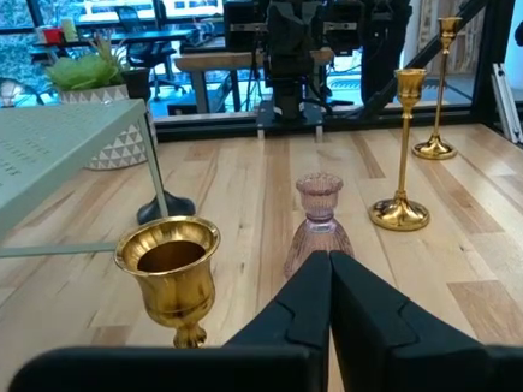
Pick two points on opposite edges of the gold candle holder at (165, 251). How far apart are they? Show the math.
True size ≈ 3.6 cm
Opposite edges: (160, 323), (169, 217)
Size in the image = √((169 − 160)² + (323 − 217)²) = 106 px
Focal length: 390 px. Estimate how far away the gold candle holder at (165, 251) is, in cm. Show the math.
Distance = focal length × true size / size in the image = 390 × 3.6 / 106 = 13.2 cm
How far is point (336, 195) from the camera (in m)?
0.322
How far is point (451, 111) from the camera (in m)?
0.754
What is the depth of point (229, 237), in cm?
42.9
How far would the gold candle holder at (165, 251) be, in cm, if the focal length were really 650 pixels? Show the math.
Distance = focal length × true size / size in the image = 650 × 3.6 / 106 = 22.1 cm
